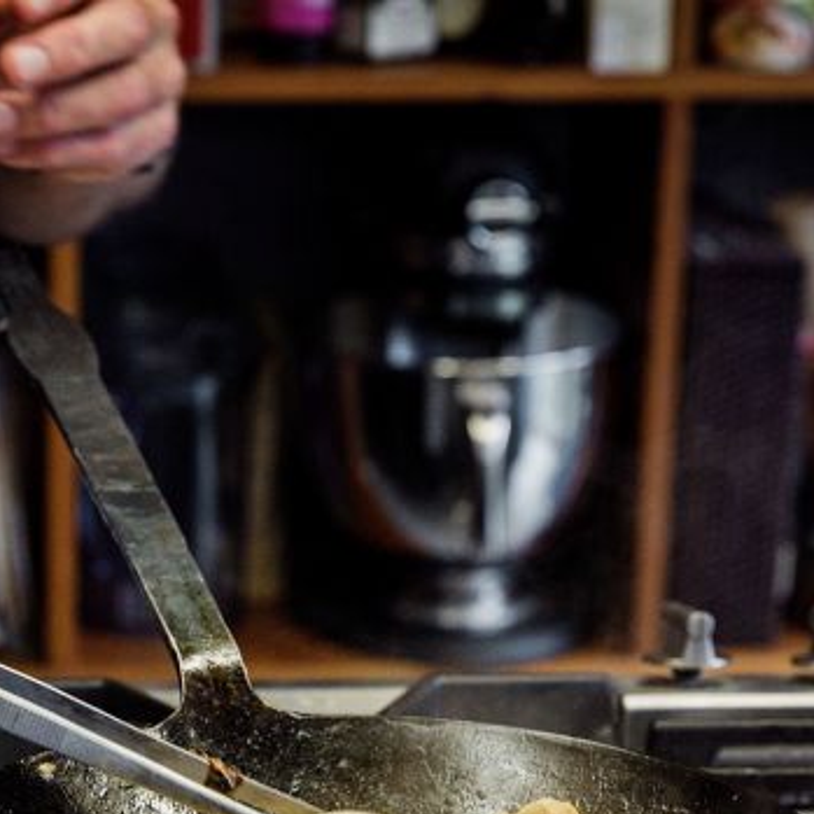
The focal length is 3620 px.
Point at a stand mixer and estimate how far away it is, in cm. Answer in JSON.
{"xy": [455, 441], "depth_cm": 218.4}
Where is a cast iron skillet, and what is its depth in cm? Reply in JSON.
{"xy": [330, 770], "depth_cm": 123.6}
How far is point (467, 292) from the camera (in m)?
2.226
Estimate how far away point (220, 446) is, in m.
2.355
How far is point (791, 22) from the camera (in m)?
2.190
